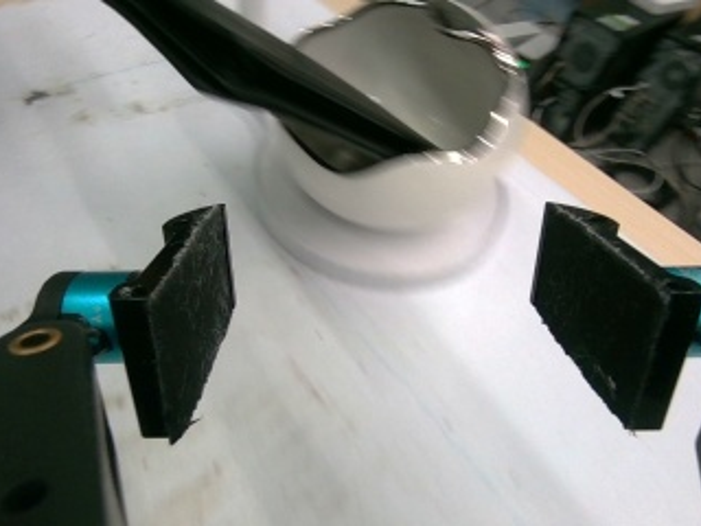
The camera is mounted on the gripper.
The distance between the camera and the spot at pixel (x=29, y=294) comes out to 24.1 cm.
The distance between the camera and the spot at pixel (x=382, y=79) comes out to 29.9 cm.
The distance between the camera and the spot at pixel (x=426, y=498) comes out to 20.9 cm.
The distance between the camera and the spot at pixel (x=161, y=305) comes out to 7.8 cm.
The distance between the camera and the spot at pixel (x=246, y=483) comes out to 20.2 cm.
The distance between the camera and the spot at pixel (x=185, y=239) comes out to 9.2 cm.
